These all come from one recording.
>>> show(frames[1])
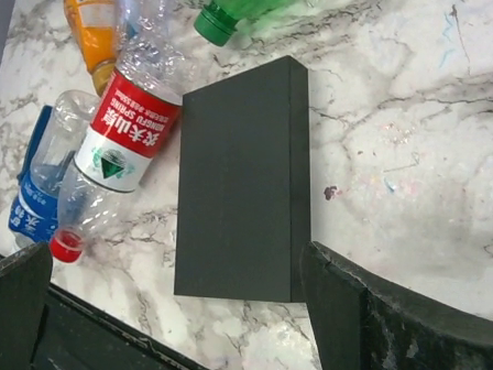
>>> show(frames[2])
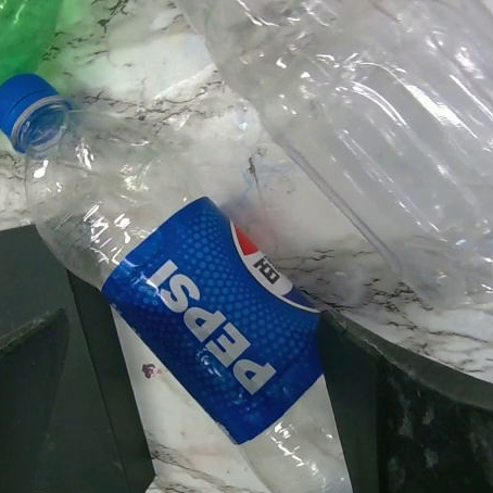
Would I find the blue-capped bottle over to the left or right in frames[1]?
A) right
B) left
B
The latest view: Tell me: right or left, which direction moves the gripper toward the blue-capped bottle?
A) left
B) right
A
